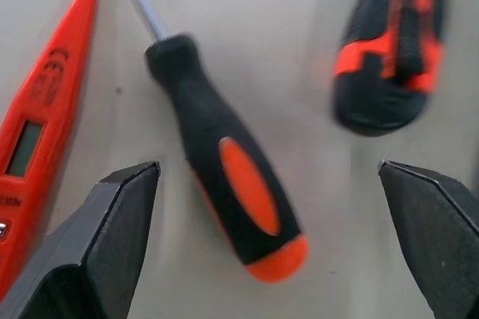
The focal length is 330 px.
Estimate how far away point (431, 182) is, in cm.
7.9
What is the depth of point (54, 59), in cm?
10.2
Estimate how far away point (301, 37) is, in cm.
12.3
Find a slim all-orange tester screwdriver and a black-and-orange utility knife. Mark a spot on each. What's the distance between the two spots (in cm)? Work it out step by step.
Slim all-orange tester screwdriver: pixel (28, 150), depth: about 9.8 cm
Black-and-orange utility knife: pixel (391, 52), depth: about 11.3 cm
Gap across the image: about 12.0 cm
Depth gap = 11.3 - 9.8 = 1.5 cm
Distance = sqrt(gap across the image^2 + depth gap^2) = sqrt(12.0^2 + 1.5^2) = 12.1 cm
